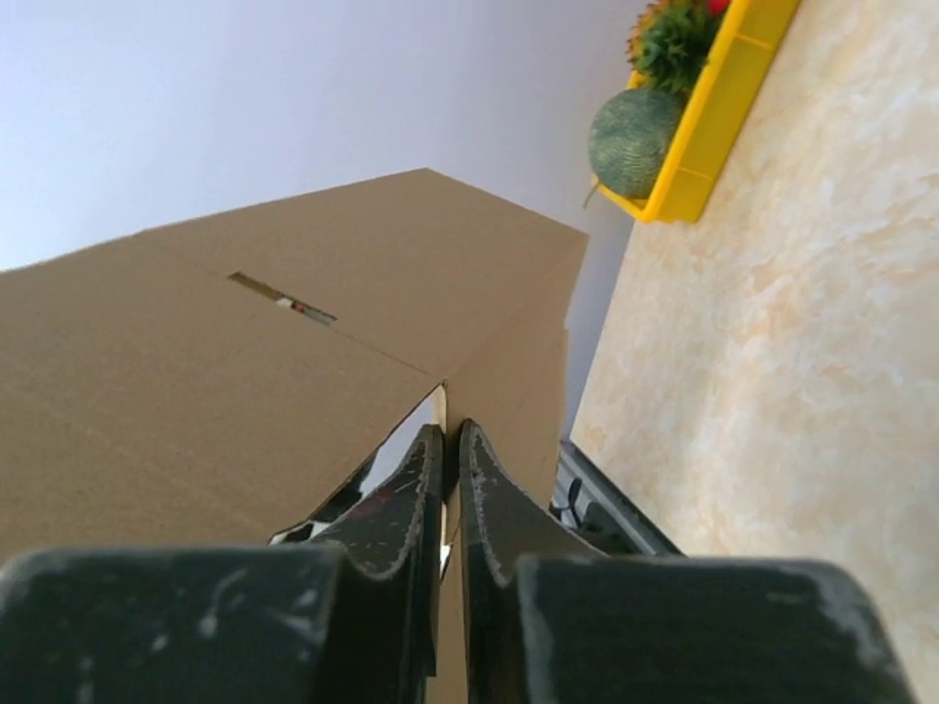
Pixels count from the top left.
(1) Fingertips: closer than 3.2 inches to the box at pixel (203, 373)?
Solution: yes
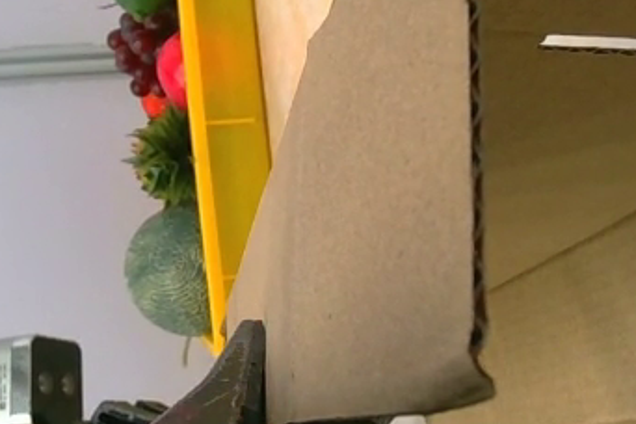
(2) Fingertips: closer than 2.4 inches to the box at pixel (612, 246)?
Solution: no
